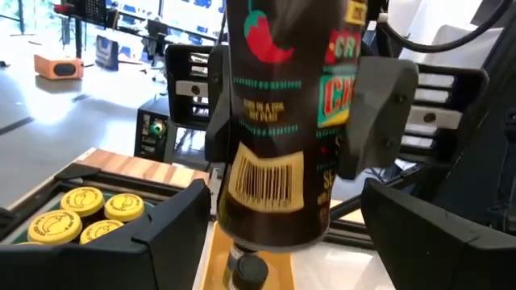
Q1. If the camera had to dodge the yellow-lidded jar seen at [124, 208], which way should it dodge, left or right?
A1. right

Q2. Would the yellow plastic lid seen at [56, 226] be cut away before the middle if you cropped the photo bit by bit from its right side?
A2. no

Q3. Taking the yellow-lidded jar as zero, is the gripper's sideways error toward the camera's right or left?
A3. right

